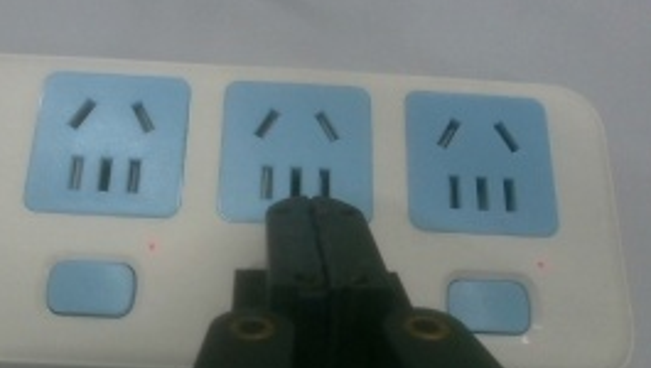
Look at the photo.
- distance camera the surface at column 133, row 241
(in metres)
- 0.109 metres
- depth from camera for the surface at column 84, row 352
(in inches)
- 4.0 inches
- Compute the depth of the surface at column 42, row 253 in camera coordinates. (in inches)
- 4.1 inches
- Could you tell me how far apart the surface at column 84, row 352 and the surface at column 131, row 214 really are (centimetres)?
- 3.0 centimetres
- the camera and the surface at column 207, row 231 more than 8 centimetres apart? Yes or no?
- Yes
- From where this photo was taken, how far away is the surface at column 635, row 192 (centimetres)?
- 16.6 centimetres
